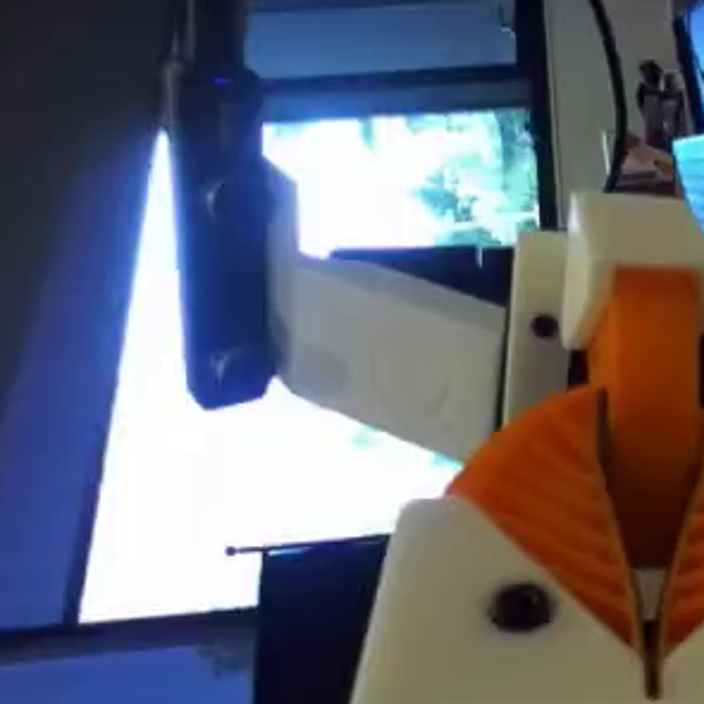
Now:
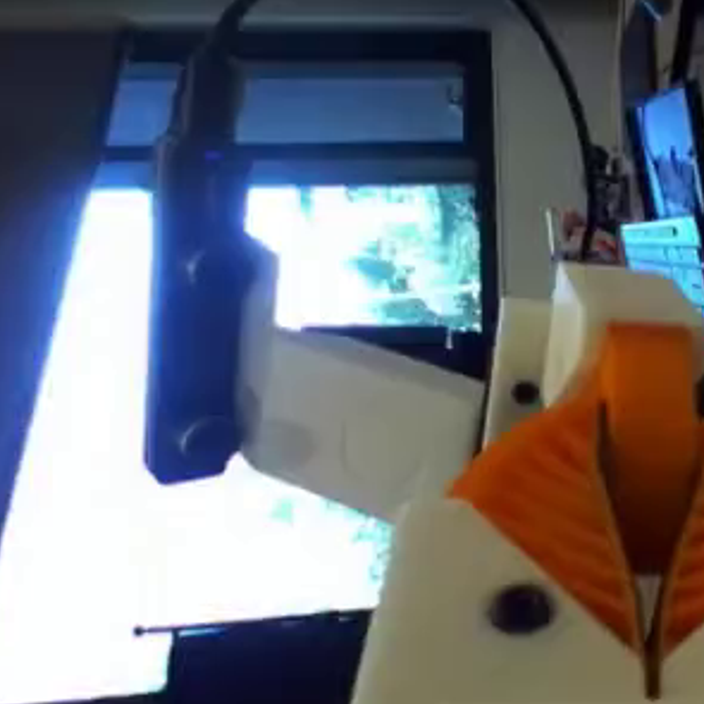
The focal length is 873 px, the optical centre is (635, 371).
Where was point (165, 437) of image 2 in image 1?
[204, 365]
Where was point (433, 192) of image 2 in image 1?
[492, 119]
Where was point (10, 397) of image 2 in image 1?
[99, 334]
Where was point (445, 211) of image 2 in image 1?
[505, 138]
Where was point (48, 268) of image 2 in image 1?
[125, 209]
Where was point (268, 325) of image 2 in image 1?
[293, 255]
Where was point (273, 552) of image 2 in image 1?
[351, 477]
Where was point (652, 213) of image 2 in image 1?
[703, 126]
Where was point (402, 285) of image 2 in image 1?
[465, 214]
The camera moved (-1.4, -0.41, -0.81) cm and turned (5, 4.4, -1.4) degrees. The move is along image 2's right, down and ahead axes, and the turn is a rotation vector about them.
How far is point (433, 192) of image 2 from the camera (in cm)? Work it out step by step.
Same point in image 1: (492, 119)
Lens distortion: small
Without the rotation = (492, 119) rotated by (-5, -4.4, 1.4) degrees = (431, 192)
Disparity in x = 431 - 433 = -2 px, too small to triangulate
Estimated depth ~ 332.1 cm
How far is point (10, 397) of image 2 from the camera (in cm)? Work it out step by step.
Same point in image 1: (99, 334)
Lens distortion: small
Without the rotation = (99, 334) rotated by (-5, -4.4, 1.4) degrees = (2, 396)
Disparity in x = 2 - 10 = -8 px, too small to triangulate
Estimated depth ~ 251.2 cm
